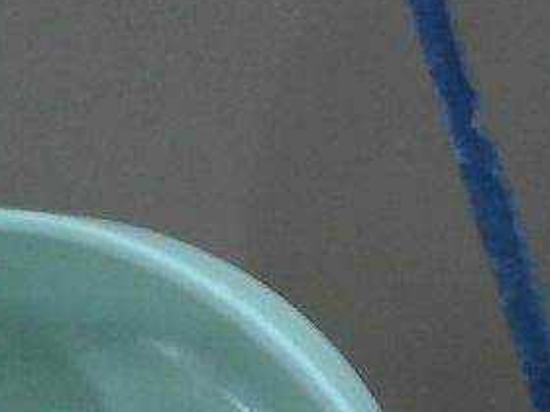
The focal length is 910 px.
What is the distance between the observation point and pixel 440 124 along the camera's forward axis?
217 millimetres

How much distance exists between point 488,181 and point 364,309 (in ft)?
0.145

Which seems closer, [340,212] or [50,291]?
[50,291]

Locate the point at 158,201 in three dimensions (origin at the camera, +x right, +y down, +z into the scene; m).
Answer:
(-0.031, -0.002, 0.245)

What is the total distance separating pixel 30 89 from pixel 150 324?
93 millimetres

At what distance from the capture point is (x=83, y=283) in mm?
191

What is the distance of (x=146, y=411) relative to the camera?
20.3cm

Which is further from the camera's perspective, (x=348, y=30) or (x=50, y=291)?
(x=348, y=30)

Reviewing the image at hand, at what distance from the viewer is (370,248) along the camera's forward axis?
22.5cm

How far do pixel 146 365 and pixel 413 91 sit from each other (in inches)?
3.47

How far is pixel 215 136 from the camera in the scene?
23.8cm

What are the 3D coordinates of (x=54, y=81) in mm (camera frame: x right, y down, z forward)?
(-61, -35, 254)

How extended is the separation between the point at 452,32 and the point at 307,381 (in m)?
0.090

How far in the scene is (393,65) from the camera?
22.0 centimetres

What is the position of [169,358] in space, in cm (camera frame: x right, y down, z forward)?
(-2.2, 3.2, 20.0)

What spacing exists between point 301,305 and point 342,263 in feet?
0.050

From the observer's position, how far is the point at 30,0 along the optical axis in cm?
25.5

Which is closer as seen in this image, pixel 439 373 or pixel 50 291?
pixel 50 291

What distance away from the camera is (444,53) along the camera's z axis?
0.706 feet

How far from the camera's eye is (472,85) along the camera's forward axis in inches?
8.40

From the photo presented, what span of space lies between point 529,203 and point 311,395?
0.229ft
